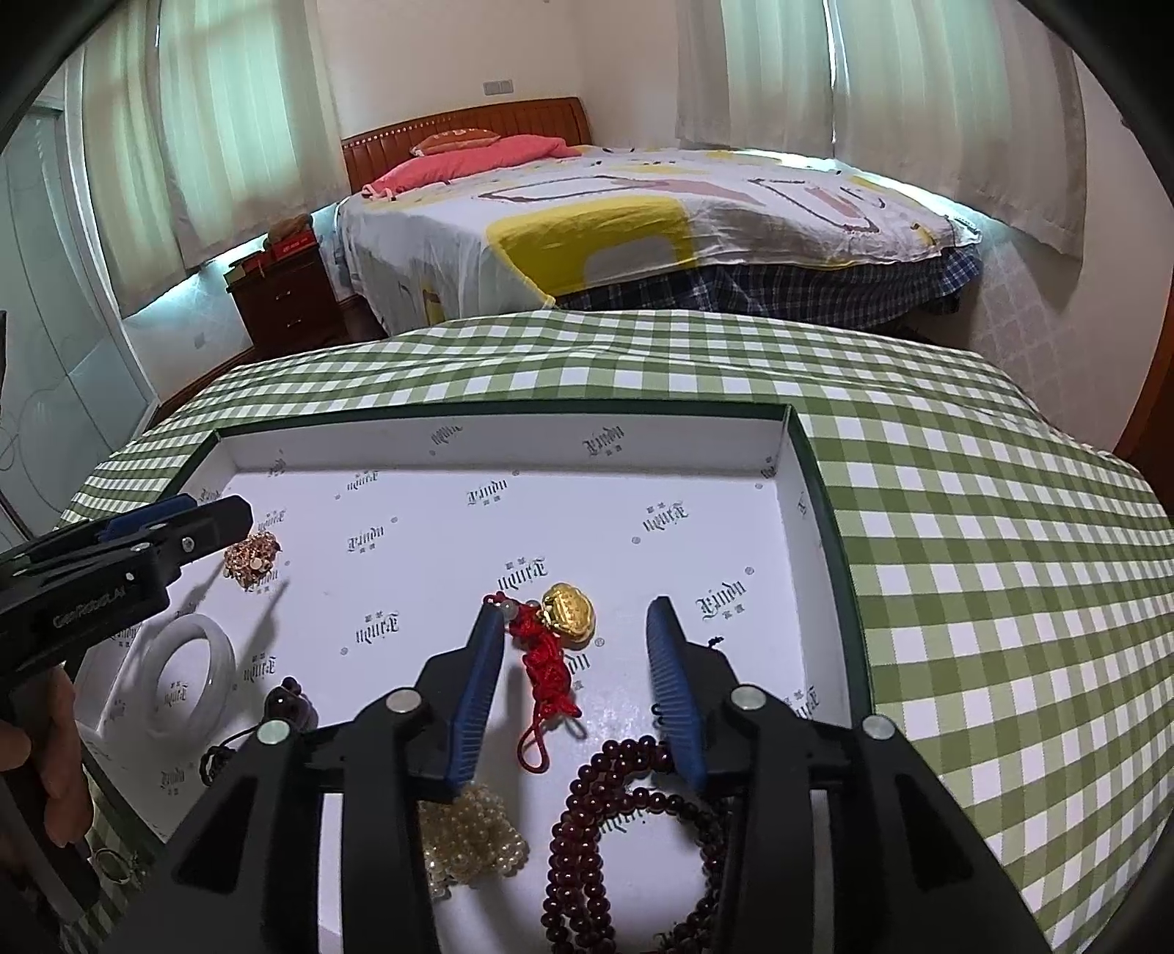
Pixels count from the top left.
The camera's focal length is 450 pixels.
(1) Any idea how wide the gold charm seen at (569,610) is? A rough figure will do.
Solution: 2 centimeters
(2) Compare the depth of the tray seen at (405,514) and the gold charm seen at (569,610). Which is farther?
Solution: the tray
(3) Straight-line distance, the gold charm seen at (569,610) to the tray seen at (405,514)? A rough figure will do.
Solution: 10 centimeters
